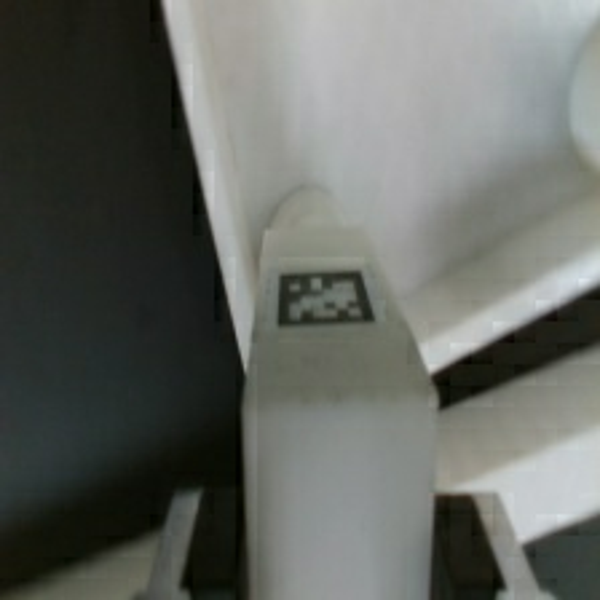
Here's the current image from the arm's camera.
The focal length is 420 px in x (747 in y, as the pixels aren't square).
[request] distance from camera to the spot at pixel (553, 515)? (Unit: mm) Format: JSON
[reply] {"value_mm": 149}
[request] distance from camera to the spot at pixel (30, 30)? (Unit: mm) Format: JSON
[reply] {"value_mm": 139}
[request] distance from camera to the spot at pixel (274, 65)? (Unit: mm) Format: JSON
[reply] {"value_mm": 143}
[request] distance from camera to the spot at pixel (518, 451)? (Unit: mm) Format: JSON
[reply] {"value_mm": 147}
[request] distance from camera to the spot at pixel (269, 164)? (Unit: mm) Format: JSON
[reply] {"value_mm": 149}
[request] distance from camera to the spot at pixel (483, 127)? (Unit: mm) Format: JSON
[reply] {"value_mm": 151}
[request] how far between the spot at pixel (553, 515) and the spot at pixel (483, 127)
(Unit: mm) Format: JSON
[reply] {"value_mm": 81}
